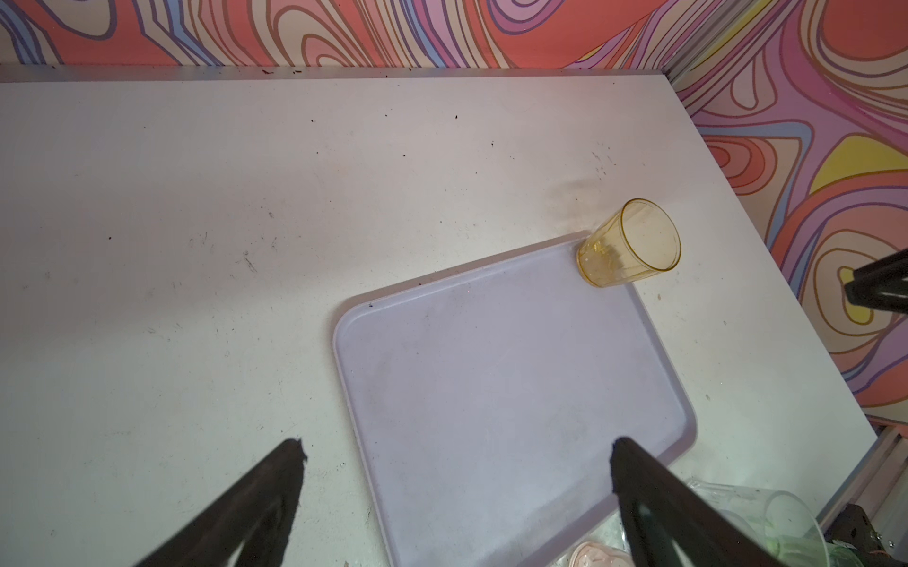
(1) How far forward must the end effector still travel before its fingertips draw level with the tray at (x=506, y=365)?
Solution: 208 mm.
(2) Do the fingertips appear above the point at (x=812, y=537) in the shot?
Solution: Yes.
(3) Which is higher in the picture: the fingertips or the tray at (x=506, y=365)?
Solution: The tray at (x=506, y=365).
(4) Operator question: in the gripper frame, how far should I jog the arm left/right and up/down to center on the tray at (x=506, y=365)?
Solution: Right by 58 mm, down by 147 mm.
